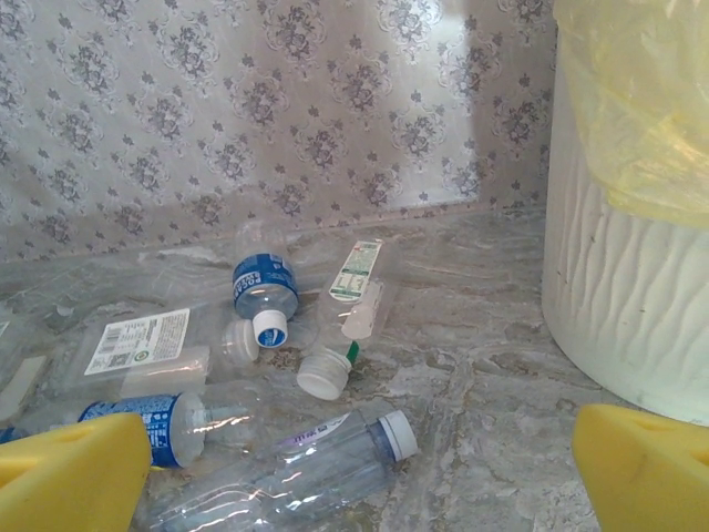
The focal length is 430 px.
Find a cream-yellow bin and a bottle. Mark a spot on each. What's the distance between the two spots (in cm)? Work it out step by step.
Cream-yellow bin: pixel (626, 276), depth: about 26.2 cm
Bottle: pixel (264, 277), depth: about 41.6 cm
Offset in the image plane: about 25.3 cm
Depth offset = 41.6 - 26.2 = 15.4 cm
Straight-line distance = sqrt(offset in the image plane^2 + depth offset^2) = sqrt(25.3^2 + 15.4^2) = 29.6 cm
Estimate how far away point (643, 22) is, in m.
0.177
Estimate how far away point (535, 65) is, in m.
0.450
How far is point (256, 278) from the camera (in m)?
0.416
